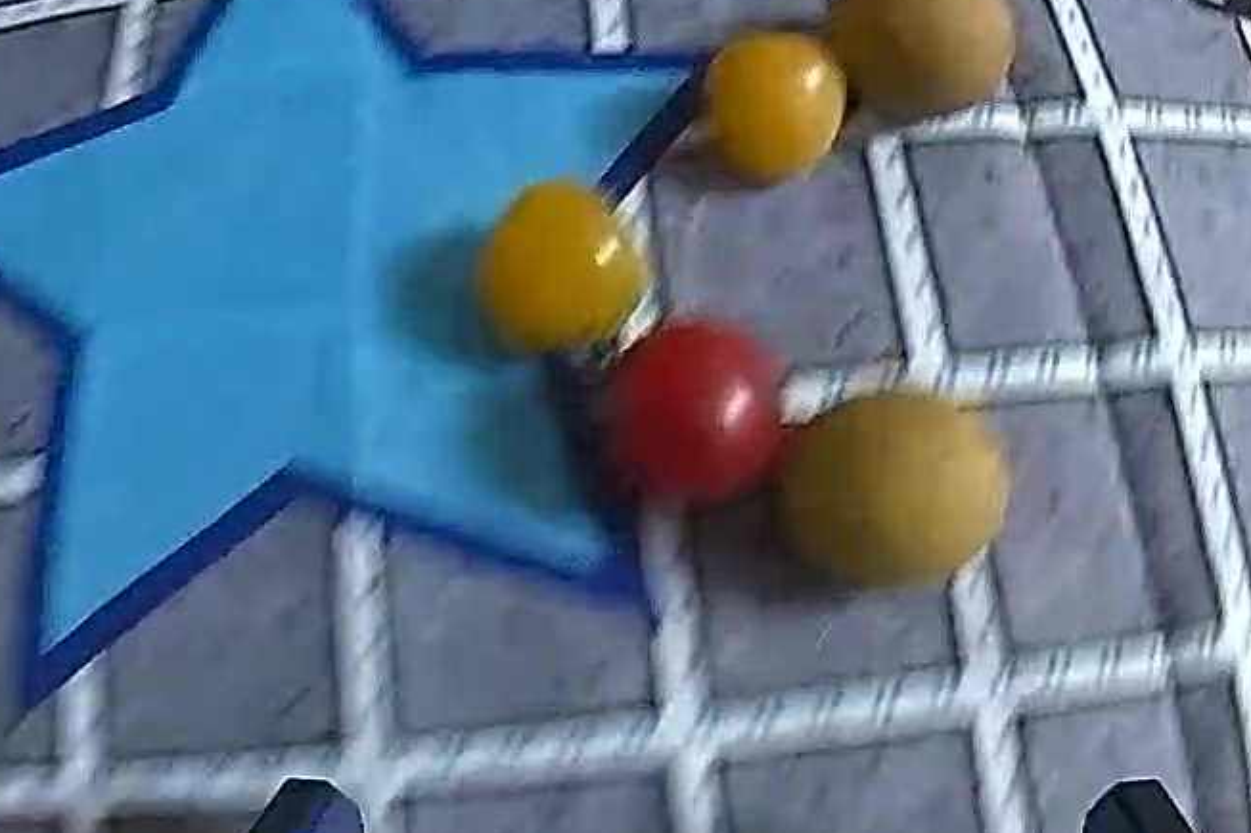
Which way should I push the red tomato @ (696, 412) to get it farther from the blue star: left or right, from the camera's view?
Answer: Right.
Would the blue star have to shift left in the image to move horizontally toward the red tomato @ (696, 412)?
Answer: No.
